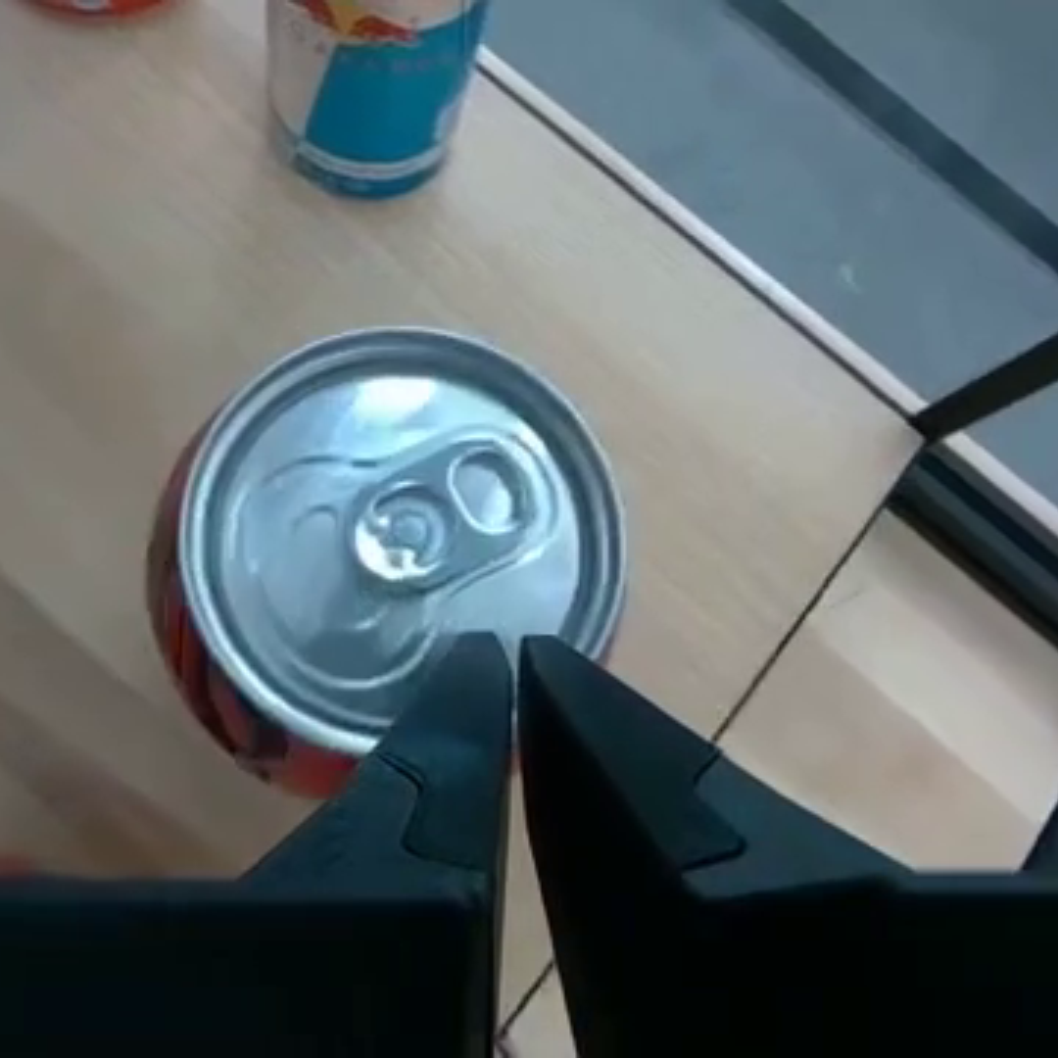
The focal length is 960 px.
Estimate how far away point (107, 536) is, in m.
0.23
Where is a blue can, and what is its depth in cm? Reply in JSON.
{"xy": [371, 57], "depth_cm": 21.3}
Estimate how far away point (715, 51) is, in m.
1.46
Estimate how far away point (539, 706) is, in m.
0.09
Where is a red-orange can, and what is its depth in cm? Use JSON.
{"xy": [392, 512], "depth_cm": 11.9}
